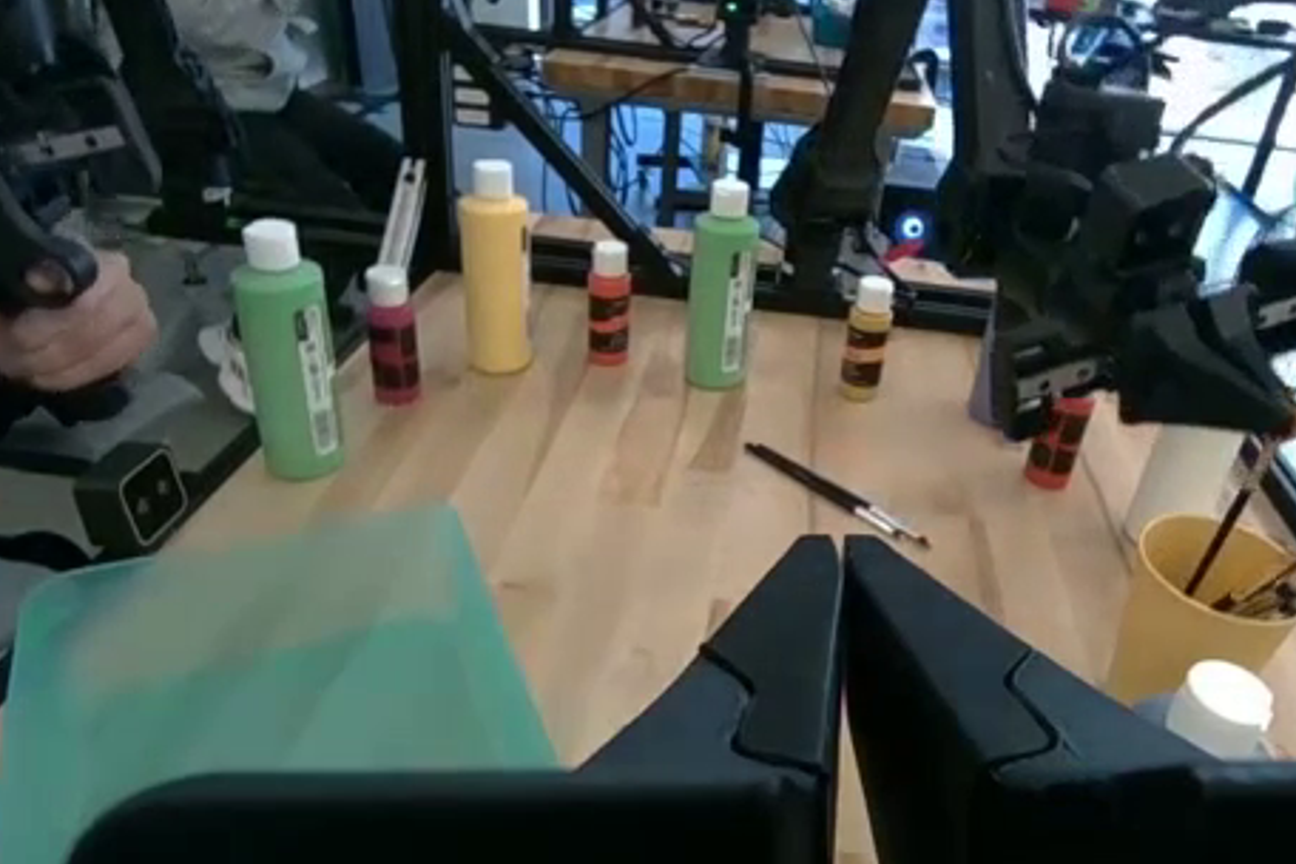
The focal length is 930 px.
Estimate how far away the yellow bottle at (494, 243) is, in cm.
70.7
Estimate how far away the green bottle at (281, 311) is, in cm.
58.1
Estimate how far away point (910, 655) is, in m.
0.076
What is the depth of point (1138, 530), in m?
0.628
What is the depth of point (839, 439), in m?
0.705
